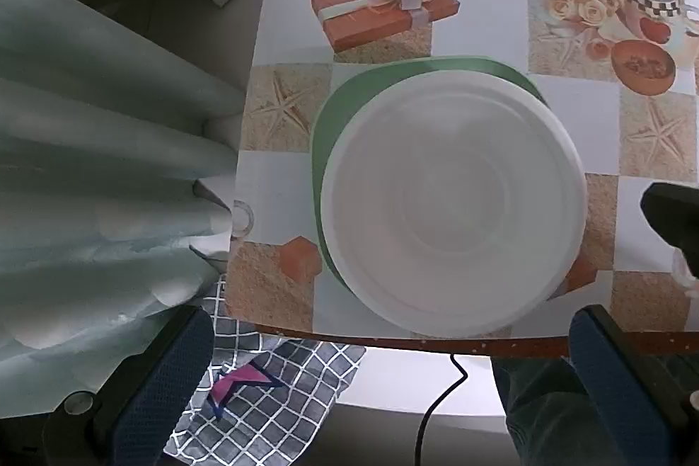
As far as I can tell, the small white plate at <454, 185> is 24.4 centimeters from the camera.
Side to side, the width of the small white plate at <454, 185> is about 12.2 centimeters.
The distance between the camera and the green plate at <339, 108> comes out to 22.2 centimeters.
